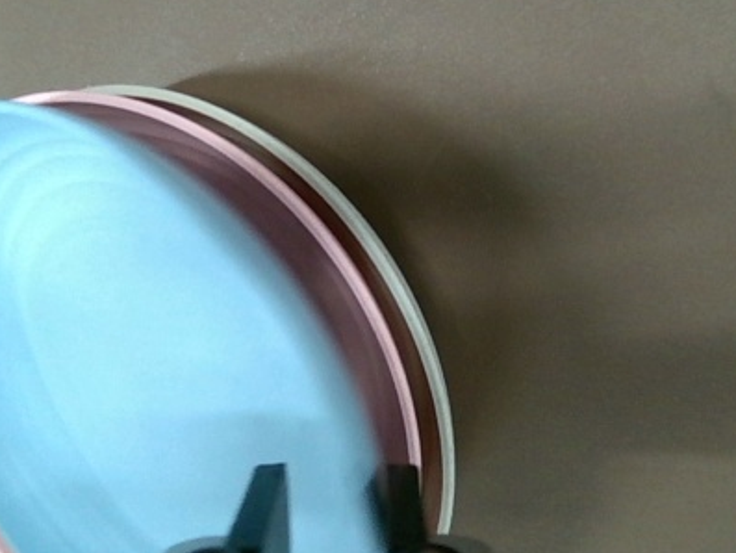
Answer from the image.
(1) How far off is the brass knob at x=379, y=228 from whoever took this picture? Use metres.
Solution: No brass knob visible.
(2) Give a pixel on the pink plate, and its distance along the optical axis in metres.
Solution: x=368, y=325, 0.168 metres
(3) Would you say the beige plate at x=403, y=307 lies more than 0.3 metres from where the camera is? True or false?
Solution: False.
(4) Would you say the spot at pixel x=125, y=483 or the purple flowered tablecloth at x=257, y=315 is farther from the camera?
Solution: Not visible.
